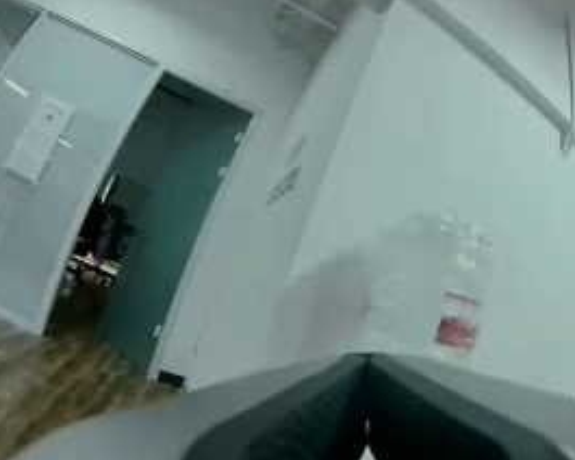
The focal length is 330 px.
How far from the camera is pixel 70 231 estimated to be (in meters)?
2.226

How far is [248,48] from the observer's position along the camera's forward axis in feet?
8.581

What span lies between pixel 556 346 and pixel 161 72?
3065 millimetres

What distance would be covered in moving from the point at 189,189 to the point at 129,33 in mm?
1390

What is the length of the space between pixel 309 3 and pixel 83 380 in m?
3.165

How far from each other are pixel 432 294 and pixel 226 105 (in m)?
2.446

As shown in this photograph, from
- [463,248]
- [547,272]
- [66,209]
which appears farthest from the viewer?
[66,209]

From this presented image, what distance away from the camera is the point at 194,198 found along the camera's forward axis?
2624mm

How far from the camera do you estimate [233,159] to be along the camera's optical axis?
2.524m

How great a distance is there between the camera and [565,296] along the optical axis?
1.036 meters

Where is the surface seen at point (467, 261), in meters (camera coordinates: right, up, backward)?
(0.345, -0.068, -0.570)

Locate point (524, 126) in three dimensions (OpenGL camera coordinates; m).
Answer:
(0.909, 0.399, -1.013)

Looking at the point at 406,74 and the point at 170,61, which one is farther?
the point at 170,61

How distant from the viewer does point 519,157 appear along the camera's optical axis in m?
0.994

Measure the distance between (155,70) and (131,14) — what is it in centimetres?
59.3

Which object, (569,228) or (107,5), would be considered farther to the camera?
(107,5)

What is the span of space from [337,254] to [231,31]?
2.603 m

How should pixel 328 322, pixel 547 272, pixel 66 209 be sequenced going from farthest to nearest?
1. pixel 66 209
2. pixel 547 272
3. pixel 328 322

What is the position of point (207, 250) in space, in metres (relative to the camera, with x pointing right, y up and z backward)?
(-0.582, -0.151, -2.415)

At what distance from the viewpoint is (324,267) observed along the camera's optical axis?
2.550 ft

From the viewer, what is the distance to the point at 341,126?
0.838 m

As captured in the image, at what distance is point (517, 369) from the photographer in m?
0.941

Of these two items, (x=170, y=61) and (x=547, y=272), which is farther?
(x=170, y=61)
